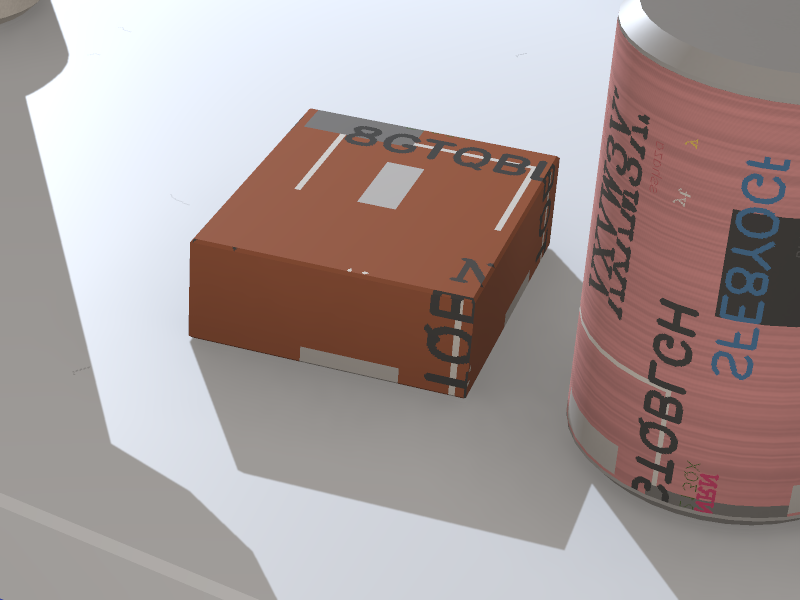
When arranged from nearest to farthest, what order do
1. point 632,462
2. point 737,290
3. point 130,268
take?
point 737,290 → point 632,462 → point 130,268

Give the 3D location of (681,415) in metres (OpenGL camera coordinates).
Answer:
(0.061, -0.025, -0.435)

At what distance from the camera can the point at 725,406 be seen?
431 millimetres

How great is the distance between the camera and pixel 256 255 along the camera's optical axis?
1.596ft

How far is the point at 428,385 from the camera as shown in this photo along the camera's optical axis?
1.603 ft

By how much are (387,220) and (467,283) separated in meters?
0.036

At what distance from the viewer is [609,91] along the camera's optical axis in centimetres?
43.4

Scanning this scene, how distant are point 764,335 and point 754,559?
0.053 metres

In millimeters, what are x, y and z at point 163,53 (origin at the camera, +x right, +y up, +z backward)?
(-78, 82, -660)

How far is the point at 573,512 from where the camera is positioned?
0.450m

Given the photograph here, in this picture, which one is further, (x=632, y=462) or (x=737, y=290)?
(x=632, y=462)

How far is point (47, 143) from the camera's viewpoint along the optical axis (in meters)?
0.596

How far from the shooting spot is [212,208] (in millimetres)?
566

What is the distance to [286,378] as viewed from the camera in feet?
1.610

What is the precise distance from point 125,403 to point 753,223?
0.159m

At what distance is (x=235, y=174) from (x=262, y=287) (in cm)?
10.3

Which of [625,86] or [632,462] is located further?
[632,462]

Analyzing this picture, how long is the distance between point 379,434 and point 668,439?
0.235 feet

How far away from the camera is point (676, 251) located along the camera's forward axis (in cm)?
42.0

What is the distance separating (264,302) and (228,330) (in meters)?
0.014

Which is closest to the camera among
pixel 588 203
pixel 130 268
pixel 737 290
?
pixel 737 290

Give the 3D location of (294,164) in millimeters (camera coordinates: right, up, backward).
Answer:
(-28, 36, -530)
